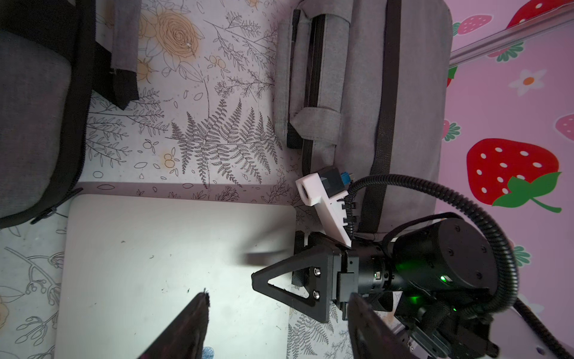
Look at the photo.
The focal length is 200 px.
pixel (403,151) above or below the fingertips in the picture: above
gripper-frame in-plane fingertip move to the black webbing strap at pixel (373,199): right by 5.3 in, down by 2.5 in
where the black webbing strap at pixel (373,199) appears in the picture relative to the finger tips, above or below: above
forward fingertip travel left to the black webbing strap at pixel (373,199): 7.5 in
